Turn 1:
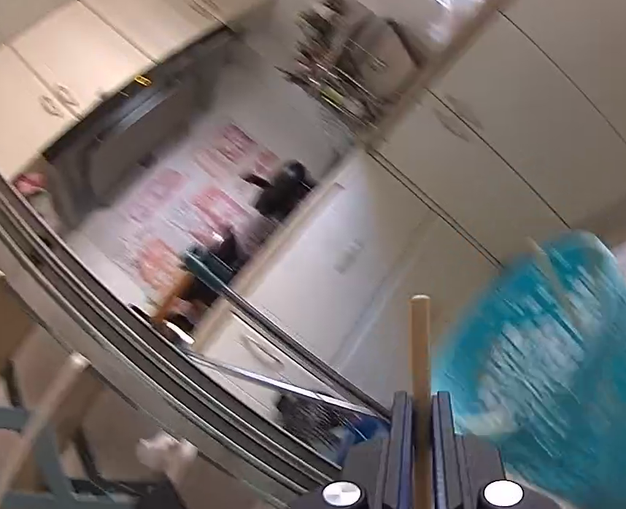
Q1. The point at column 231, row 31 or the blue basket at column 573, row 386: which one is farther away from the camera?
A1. The point at column 231, row 31

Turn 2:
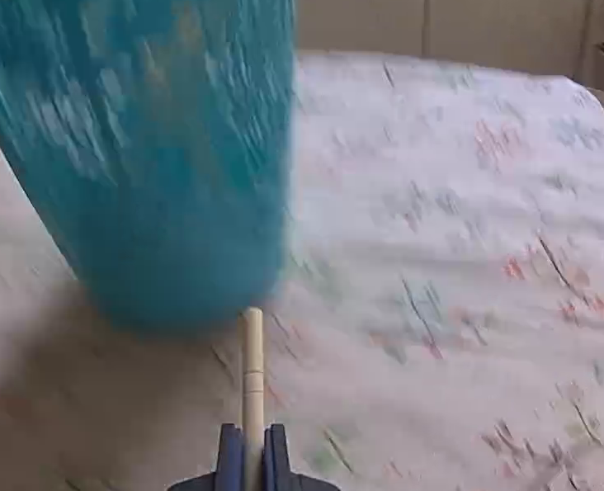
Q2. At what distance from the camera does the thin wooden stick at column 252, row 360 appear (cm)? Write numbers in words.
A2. Fifteen centimetres

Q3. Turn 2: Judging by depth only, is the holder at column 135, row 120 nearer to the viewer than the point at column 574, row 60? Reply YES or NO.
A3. YES

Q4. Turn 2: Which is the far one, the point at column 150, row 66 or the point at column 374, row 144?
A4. The point at column 374, row 144

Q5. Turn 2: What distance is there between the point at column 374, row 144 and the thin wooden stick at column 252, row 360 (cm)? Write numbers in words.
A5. Twenty centimetres

